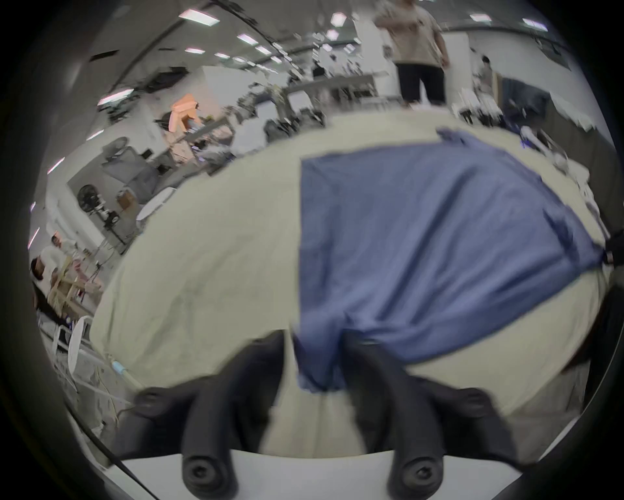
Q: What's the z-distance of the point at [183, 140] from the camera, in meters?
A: 1.871 m
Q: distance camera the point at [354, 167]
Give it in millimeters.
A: 349 mm
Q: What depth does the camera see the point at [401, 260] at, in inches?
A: 7.4 in
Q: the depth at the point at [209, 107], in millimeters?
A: 4399 mm
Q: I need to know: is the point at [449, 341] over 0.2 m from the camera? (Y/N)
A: N
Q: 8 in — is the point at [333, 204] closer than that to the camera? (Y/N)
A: N
